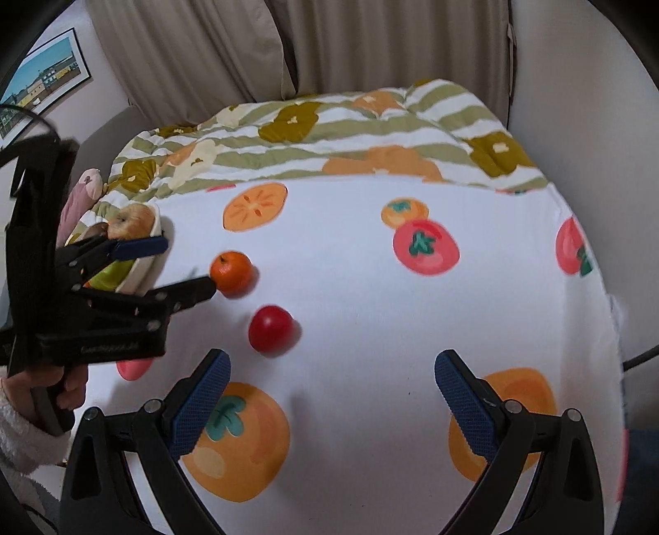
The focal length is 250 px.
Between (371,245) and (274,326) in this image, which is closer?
(274,326)

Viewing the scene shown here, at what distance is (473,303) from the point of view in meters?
0.172

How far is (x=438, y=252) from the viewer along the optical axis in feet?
0.665

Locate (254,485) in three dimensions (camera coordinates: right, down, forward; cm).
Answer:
(-5.2, 14.1, 12.7)

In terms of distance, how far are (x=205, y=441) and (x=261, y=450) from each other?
4.8 cm

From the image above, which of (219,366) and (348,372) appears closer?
(219,366)

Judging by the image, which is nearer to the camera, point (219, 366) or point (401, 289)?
point (219, 366)

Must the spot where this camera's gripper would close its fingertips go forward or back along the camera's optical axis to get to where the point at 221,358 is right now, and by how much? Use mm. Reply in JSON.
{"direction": "back", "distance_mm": 30}

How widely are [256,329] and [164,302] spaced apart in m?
0.068

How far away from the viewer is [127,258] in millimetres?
157

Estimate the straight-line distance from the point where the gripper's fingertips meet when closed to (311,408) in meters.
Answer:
0.056

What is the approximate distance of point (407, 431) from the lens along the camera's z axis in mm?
135

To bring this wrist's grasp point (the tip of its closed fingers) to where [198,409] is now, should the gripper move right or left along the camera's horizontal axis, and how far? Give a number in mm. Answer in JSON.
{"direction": "left", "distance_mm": 48}

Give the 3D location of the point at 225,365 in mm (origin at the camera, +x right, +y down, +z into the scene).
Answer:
(-46, 37, 101)

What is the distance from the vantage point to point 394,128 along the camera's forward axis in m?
0.604

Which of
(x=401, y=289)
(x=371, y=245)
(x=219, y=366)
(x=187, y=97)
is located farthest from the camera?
(x=187, y=97)

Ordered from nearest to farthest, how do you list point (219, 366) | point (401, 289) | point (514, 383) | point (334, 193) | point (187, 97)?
point (219, 366) < point (514, 383) < point (401, 289) < point (334, 193) < point (187, 97)

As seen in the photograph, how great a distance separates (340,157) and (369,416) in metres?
0.627

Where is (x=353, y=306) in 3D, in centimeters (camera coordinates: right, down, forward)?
(1.8, 1.9, 19.0)

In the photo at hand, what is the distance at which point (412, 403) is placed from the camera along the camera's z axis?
144 millimetres

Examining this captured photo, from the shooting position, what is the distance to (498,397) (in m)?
0.067

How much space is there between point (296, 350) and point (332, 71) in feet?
4.122

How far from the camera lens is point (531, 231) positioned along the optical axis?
0.191 metres

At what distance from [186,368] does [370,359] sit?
0.504ft

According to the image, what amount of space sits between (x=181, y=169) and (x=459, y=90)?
43.24 inches

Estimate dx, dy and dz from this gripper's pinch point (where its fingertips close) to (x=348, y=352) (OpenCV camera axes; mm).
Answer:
(12, 13, 42)

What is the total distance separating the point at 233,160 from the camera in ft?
2.379
